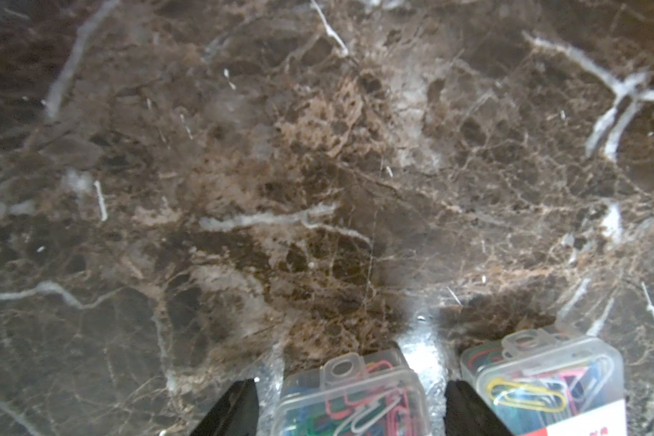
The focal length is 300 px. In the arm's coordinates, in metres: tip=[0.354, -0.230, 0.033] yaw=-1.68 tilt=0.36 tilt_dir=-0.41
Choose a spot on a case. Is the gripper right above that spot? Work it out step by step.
Case: pixel (356, 425)
Spot straight below the gripper: (348, 385)
Error right in the picture ≈ 0.001 m
Error up in the picture ≈ -0.012 m
Picture right, in the arm's axes = (cos(yaw), sin(yaw)) = (cos(-1.68), sin(-1.68)) = (-0.109, -0.994)
Picture up, in the arm's axes = (-sin(yaw), cos(yaw)) = (0.994, -0.109)
Move = error right · picture right + error up · picture up = 0.001 · (-0.109, -0.994) + (-0.012) · (0.994, -0.109) = (-0.012, 0.000) m
New position = tip + move = (0.354, -0.230) + (-0.012, 0.000) = (0.342, -0.230) m
Distance to move = √((-0.012)² + 0.000²) = 0.012 m
Lined up (within 0.02 m)? 0.012 < 0.02, so yes
